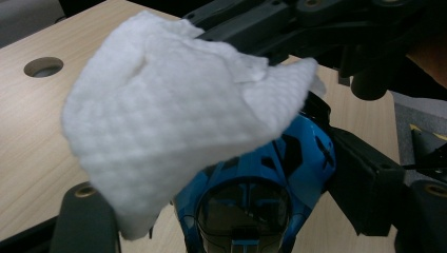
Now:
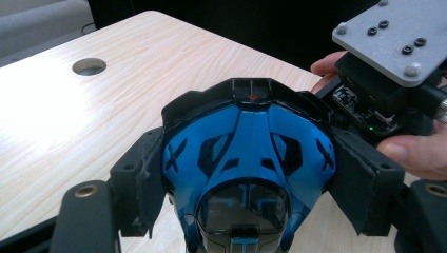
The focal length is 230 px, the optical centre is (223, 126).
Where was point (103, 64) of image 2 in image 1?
[61, 63]
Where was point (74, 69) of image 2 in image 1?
[26, 71]
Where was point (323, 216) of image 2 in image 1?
hidden
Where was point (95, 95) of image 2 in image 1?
[50, 98]
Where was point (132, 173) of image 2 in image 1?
on the gripper
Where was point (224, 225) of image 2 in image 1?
moved
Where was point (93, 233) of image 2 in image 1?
on the gripper
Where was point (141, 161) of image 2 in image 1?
on the gripper
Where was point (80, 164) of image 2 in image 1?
[33, 178]
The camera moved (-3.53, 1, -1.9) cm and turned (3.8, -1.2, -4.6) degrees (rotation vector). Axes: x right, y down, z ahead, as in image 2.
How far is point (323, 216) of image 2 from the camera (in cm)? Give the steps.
Match in image 1: hidden, so can't triangulate
Depth ≈ 25.7 cm
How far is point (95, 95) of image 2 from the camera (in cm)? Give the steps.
Match in image 1: (50, 98)
Lens distortion: small
With the camera's turn undone = (50, 98) rotated by (-3.8, 1.2, 4.6) degrees = (61, 100)
Parallax in x = 61 − 95 = -34 px
Pixels from centre = 61 − 223 = -162 px
Depth = (focal length × move right − pixels from centre × move ahead) / parallax = (230 × (-3.53) − (-162) × (-1.9)) / (-34) = (-811.9 − 307.8) / (-34) = -1119.7 / (-34) = 32.9 cm
